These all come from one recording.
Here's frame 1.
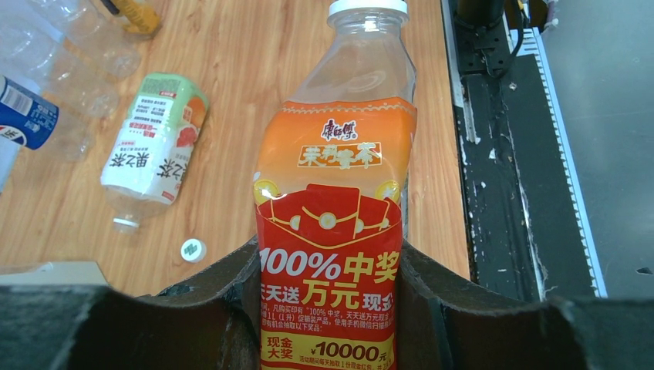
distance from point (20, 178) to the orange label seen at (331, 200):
0.68 m
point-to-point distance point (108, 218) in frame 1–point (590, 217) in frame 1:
0.63 m
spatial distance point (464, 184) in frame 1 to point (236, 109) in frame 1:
0.35 m
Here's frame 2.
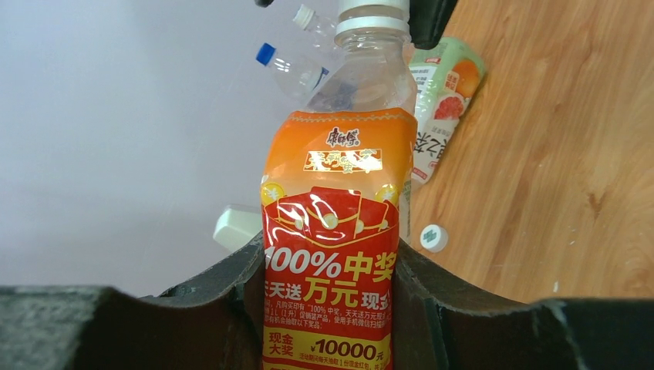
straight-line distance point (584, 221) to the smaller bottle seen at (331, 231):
0.27 m
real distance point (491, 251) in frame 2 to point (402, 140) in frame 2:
0.27 m
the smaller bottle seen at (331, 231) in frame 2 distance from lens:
0.09 m
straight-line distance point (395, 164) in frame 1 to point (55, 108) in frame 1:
0.58 m
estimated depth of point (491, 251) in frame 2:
0.32 m
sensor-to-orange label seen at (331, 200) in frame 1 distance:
0.09 m
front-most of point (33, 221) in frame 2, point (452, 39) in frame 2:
Point (452, 39) in frame 2
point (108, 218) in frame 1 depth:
0.48 m
